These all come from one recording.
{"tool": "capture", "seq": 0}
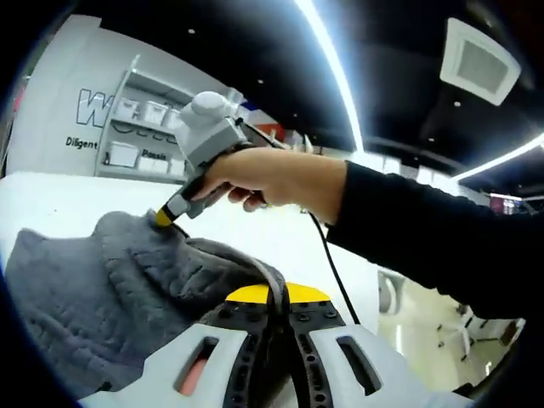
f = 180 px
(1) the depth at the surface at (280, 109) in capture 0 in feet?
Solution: 12.7 ft
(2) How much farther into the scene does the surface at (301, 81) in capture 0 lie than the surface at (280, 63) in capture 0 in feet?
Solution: 1.4 ft
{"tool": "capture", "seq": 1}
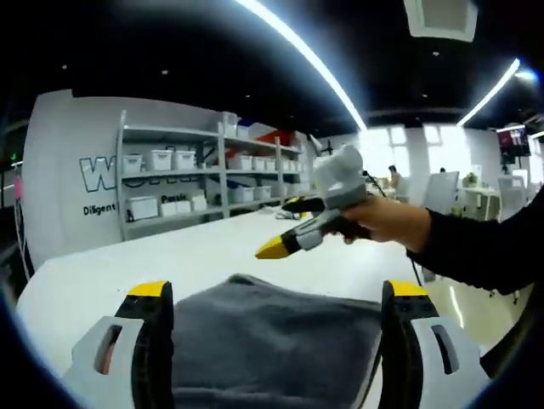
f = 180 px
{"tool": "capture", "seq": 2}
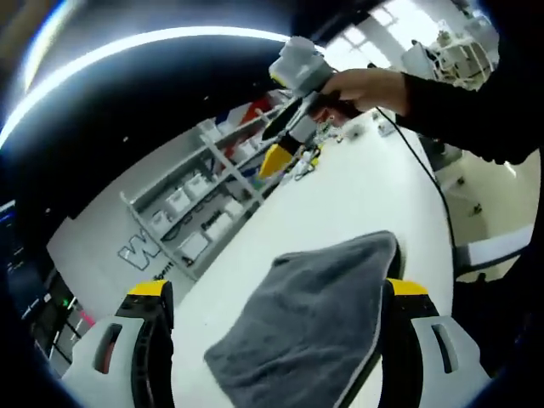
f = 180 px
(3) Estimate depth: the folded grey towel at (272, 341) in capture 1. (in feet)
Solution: 0.6 ft
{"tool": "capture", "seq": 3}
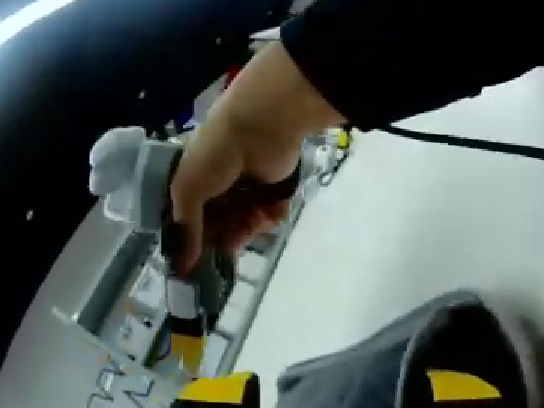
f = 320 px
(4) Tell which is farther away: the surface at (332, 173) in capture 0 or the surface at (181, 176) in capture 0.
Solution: The surface at (181, 176) in capture 0
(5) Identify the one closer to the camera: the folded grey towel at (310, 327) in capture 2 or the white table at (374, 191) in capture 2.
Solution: The folded grey towel
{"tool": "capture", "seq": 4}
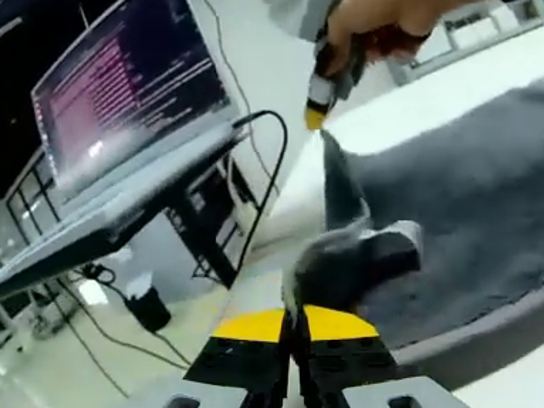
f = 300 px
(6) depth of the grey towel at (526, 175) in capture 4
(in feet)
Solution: 0.5 ft
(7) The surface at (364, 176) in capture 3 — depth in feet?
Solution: 2.0 ft
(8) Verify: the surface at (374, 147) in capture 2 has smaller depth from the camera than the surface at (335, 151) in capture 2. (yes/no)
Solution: Yes
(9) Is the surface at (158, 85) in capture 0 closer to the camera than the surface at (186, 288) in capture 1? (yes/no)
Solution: No
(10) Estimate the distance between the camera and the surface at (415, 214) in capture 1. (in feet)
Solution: 0.6 ft
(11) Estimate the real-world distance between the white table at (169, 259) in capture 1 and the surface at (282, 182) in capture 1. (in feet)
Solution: 10.9 ft
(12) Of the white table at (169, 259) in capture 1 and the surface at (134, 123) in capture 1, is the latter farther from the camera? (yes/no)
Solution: Yes
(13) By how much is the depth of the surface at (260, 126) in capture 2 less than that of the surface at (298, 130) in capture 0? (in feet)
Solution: 3.3 ft
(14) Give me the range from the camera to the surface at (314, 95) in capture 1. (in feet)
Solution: 10.6 ft
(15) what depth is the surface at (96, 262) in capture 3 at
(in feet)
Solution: 8.8 ft
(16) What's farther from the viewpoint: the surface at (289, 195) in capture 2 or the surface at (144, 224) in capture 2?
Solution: The surface at (144, 224) in capture 2
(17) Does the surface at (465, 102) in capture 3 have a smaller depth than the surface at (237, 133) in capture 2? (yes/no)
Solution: Yes
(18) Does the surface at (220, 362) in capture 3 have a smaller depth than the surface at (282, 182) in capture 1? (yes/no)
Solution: Yes
